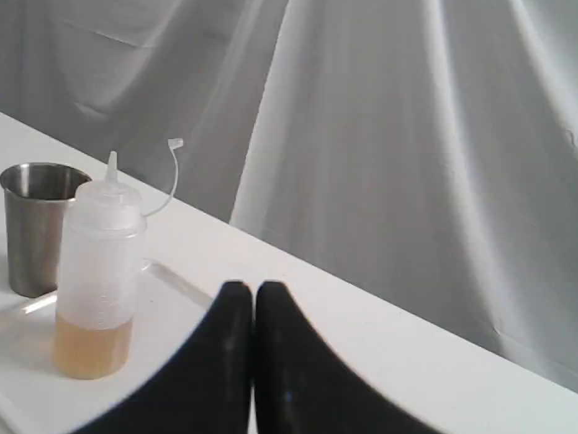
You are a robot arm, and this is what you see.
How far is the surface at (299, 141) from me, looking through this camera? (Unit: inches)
60.4 in.
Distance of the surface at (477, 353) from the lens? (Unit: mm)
712 mm.
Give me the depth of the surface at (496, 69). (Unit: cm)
126.0 cm.
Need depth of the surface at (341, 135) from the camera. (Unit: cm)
147.0 cm.
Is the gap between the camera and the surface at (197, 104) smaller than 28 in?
Nope.
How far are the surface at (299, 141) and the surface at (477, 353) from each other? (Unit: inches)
36.3 in.
